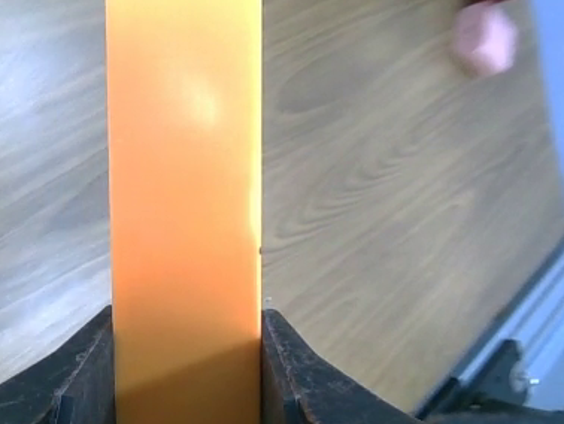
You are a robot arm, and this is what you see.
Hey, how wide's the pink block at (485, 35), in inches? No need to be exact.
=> The pink block at (485, 35) has a width of 2 in.
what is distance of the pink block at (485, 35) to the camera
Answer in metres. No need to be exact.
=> The camera sees the pink block at (485, 35) at a depth of 0.45 m.
